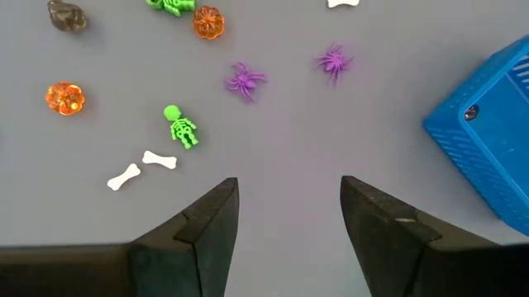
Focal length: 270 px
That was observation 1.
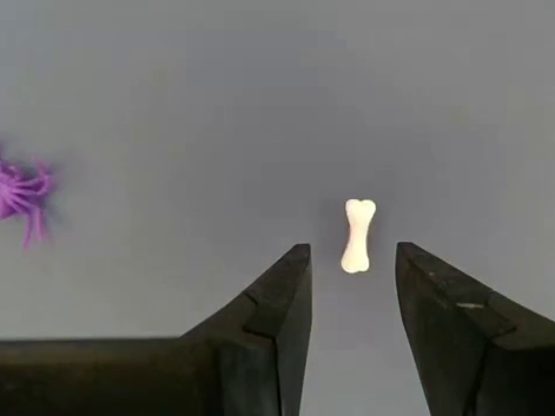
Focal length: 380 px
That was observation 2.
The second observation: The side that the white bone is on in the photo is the right.
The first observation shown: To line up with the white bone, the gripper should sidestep left.
